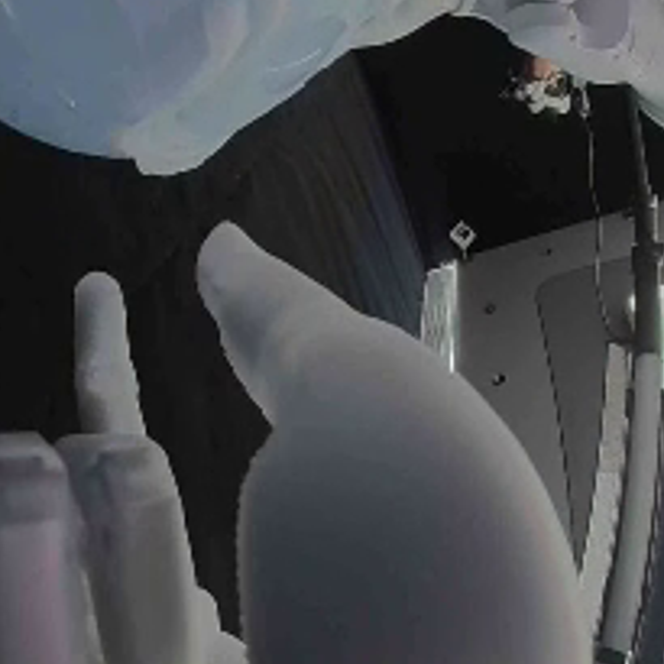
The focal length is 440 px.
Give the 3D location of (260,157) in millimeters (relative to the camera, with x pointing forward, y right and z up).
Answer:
(1238, -192, 411)

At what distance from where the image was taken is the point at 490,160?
2450mm

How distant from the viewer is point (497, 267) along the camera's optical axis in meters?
2.55

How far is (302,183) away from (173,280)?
0.74 m

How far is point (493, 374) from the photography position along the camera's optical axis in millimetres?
2060

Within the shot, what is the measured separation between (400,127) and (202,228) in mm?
1874

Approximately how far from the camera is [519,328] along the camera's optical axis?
216.9cm

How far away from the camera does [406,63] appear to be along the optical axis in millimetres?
2303

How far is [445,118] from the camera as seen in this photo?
2.40m

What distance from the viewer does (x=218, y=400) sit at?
2.967ft

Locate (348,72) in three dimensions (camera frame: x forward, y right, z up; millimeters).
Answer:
(2151, 128, 1056)

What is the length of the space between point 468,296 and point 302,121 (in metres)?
1.37

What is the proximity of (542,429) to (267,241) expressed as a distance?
1.30m

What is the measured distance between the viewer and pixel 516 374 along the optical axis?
6.545 feet

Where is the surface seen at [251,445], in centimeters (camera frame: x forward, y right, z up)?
(98.3, -18.3, -21.0)

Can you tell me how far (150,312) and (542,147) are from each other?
233.1 cm

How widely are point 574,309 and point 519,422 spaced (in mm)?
613

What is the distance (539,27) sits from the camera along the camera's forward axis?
27.4 centimetres
